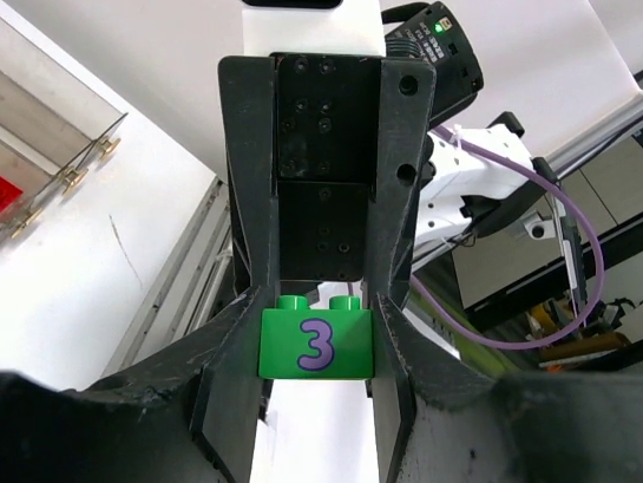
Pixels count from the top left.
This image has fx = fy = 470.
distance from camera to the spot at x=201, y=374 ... 3.1in.
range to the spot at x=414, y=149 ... 7.0in.
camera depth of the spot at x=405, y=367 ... 3.3in.
